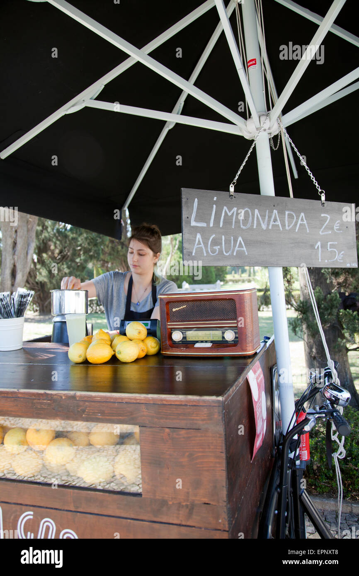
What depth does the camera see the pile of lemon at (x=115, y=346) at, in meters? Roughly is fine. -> 1.6 metres.
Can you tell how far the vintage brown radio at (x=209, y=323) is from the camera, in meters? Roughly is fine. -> 1.5 metres.
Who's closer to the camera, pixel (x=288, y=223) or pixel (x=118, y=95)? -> Pixel (x=288, y=223).
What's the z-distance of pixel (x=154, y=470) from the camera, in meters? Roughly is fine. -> 1.1 metres.
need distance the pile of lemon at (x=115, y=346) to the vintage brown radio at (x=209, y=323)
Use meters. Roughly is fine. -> 0.4 metres.
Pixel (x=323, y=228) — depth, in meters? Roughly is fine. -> 1.7 metres.
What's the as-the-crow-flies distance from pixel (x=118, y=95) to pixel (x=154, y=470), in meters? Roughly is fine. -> 1.8 metres.
